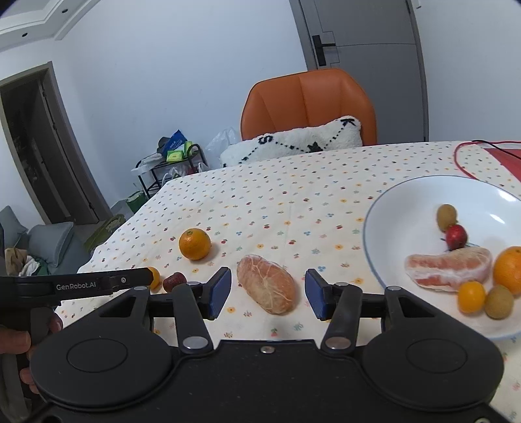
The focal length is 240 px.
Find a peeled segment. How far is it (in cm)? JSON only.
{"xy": [266, 282], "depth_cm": 20.5}
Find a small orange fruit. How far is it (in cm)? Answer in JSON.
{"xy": [194, 241], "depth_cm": 27.0}
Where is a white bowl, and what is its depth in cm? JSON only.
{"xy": [400, 226], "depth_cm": 22.1}
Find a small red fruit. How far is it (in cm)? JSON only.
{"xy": [456, 237], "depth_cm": 17.3}
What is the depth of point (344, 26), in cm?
124.8
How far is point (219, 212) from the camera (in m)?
0.36
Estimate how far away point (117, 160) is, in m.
2.23
